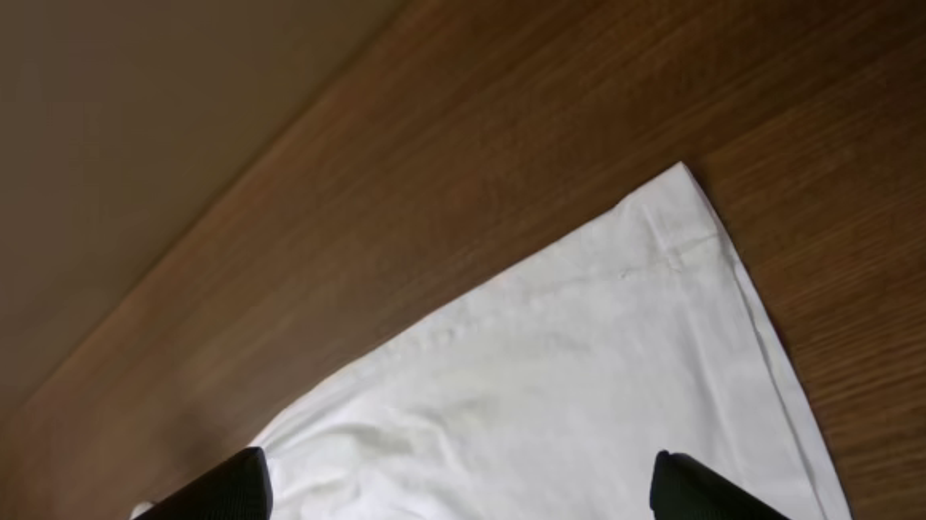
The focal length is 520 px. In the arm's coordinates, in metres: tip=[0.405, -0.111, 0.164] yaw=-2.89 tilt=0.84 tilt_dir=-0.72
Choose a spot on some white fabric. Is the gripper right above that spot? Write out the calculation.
White fabric: pixel (462, 456)
Spot straight below the gripper: (676, 437)
Error right in the picture ≈ -0.120 m
Error up in the picture ≈ -0.014 m
Picture right, in the arm's axes = (cos(yaw), sin(yaw)) = (cos(-2.89), sin(-2.89)) = (-0.969, -0.249)
Picture up, in the arm's axes = (-sin(yaw), cos(yaw)) = (0.249, -0.969)
Move = error right × picture right + error up × picture up = -0.120 × (-0.969, -0.249) + (-0.014) × (0.249, -0.969) = (0.113, 0.043) m
Goal = tip + move = (0.405, -0.111) + (0.113, 0.043) = (0.518, -0.068) m
Length of the move = √(0.113² + 0.043²) = 0.121 m
Lined up (within 0.02 m)? 0.121 ≥ 0.02, so no
